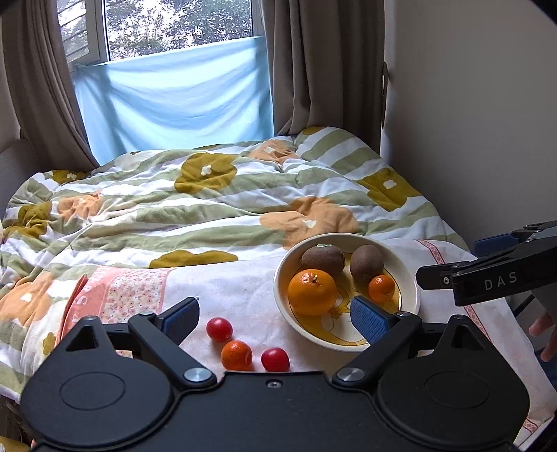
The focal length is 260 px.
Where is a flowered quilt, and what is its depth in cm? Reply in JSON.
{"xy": [240, 201], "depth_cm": 84.6}
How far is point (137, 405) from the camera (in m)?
0.04
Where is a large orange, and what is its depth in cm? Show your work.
Position in the image: (312, 291)
Endpoints: (287, 292), (337, 292)
Size in pixels = 337 - 287 = 50 px
True size ≈ 6.2 cm
Distance = focal length * true size / size in pixels = 260 * 6.2 / 50 = 32.2 cm
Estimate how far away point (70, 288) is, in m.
0.61
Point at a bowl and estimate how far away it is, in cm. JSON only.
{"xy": [331, 330], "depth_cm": 30.9}
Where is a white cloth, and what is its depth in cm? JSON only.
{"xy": [233, 291], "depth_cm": 37.1}
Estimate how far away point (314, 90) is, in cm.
105.2
